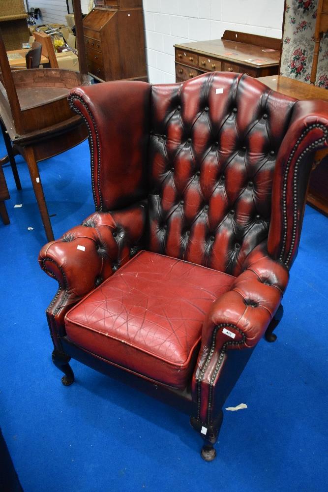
Could a parallel gripper set to 0.3m close around the red leather seat cushion at 149,316? Answer yes or no. -> no
How much distance separates the camera from the button tufted backrest at 213,167? I need it in metres. -> 1.9m
